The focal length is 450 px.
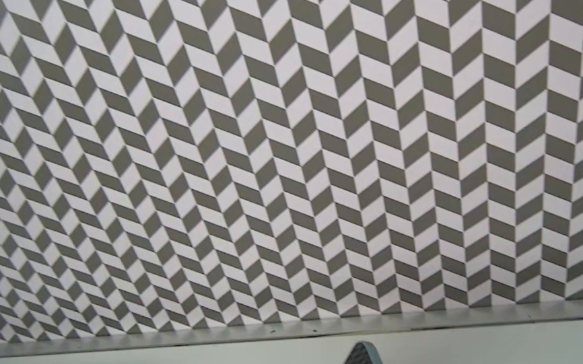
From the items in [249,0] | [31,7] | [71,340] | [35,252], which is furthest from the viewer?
[71,340]

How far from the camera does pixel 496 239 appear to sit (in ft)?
1.475

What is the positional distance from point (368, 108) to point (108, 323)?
0.443 m

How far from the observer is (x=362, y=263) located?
489 millimetres

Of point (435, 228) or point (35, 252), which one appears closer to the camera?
point (435, 228)

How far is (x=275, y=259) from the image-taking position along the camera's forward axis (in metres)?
0.502

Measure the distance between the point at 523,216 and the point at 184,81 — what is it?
337 mm

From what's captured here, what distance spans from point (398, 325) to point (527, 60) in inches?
11.54

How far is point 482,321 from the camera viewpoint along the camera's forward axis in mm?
485

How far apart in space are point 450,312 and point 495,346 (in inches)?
2.45

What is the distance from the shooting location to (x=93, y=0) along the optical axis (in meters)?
0.369

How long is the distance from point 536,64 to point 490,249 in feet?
0.595

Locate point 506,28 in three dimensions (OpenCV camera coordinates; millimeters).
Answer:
(166, -111, 342)

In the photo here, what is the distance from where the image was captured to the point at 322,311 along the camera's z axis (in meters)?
0.536

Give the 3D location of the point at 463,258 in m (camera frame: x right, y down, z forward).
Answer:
(0.177, 0.073, 0.467)

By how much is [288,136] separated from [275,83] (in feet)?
0.166

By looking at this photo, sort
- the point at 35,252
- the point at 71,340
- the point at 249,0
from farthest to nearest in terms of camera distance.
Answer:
the point at 71,340
the point at 35,252
the point at 249,0

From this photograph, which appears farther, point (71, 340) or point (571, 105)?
point (71, 340)

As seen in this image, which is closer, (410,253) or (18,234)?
(410,253)

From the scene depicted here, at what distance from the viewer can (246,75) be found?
39.0 centimetres

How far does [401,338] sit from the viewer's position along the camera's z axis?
48.5 cm

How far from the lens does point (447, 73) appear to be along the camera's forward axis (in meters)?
0.367

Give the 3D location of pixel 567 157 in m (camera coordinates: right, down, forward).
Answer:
(0.241, -0.021, 0.393)
